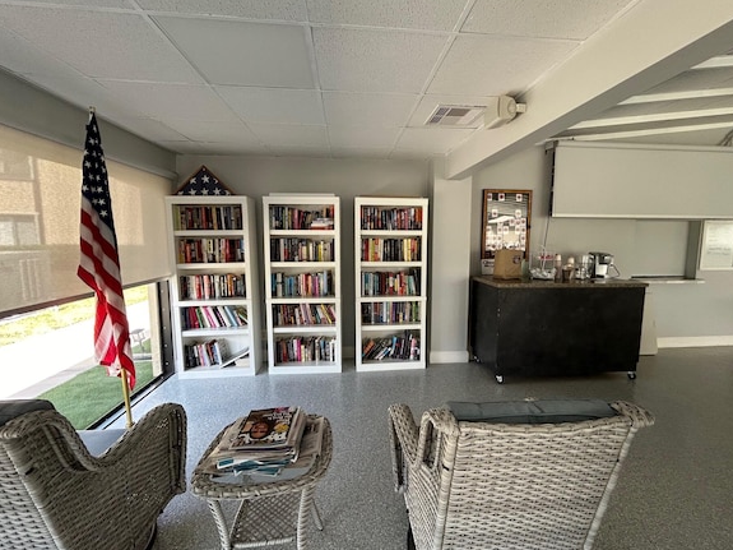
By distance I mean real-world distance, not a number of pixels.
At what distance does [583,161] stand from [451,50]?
9.36 ft

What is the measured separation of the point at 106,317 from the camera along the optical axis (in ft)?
6.97

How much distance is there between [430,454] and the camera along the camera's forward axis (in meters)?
1.30

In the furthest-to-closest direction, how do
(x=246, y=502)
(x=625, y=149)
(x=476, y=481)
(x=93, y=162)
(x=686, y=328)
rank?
(x=686, y=328) → (x=625, y=149) → (x=93, y=162) → (x=246, y=502) → (x=476, y=481)

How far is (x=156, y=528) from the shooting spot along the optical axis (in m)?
1.72

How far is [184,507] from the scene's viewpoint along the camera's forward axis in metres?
1.89

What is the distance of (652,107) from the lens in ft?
8.85

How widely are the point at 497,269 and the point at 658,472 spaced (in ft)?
6.81

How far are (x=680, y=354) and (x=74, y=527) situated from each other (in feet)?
18.7

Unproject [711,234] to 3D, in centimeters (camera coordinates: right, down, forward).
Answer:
(436, -52, 400)

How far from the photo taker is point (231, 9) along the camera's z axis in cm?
135

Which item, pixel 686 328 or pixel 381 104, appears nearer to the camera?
pixel 381 104

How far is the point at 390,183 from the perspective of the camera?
394 centimetres

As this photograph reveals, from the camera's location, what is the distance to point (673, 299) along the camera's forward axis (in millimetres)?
4183

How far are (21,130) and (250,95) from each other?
1.28m

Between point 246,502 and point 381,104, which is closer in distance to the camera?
point 246,502

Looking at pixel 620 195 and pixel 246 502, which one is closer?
pixel 246 502

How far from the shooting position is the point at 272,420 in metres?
1.58

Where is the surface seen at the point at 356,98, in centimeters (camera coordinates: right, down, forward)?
(-6, -115, 219)

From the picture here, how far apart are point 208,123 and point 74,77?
858 millimetres

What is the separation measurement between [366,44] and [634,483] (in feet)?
9.39

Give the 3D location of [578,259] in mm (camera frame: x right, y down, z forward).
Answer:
(2559, -186, 3911)

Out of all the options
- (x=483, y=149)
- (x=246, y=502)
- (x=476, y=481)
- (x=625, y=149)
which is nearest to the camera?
(x=476, y=481)
